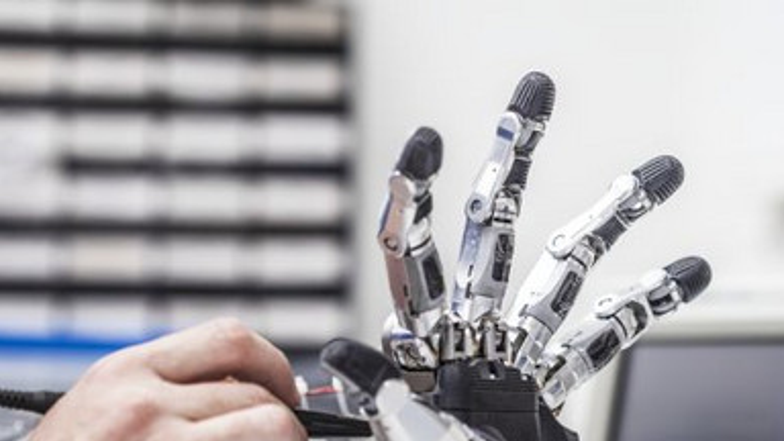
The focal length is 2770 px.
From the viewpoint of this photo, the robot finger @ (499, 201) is 1.07 m away.
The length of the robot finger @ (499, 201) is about 0.10 m.
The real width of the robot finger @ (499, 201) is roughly 0.02 m.
